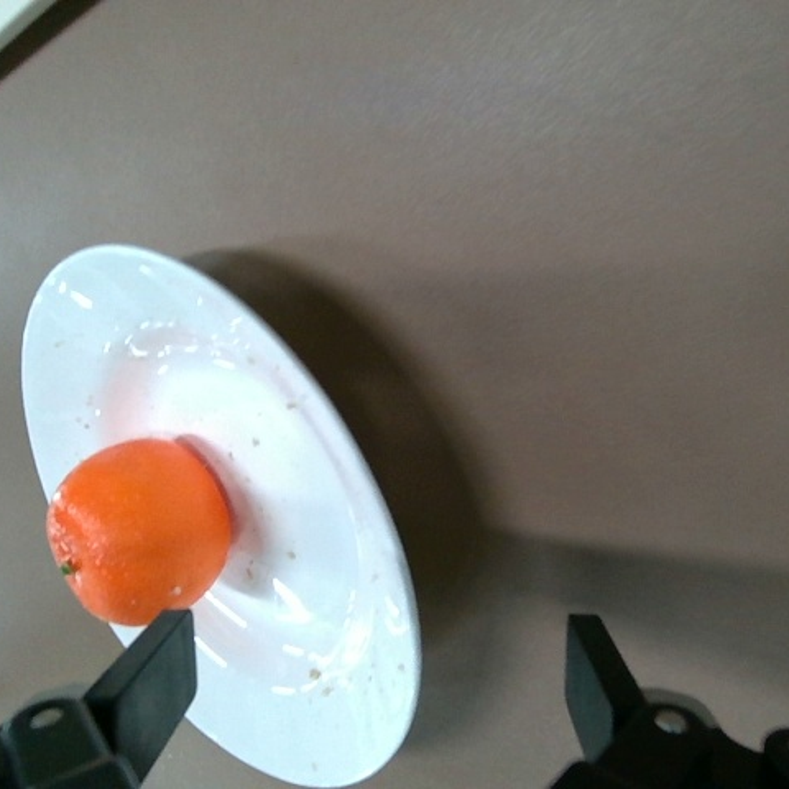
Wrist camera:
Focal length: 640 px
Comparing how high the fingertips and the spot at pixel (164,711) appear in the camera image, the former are higher.
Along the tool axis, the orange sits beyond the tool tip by 3.4 inches.
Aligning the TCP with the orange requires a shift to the left.
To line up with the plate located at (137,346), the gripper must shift left.
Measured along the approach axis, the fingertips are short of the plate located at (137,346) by 4.2 inches.
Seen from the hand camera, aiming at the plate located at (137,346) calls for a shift up.
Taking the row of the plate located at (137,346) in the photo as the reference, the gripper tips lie below it.
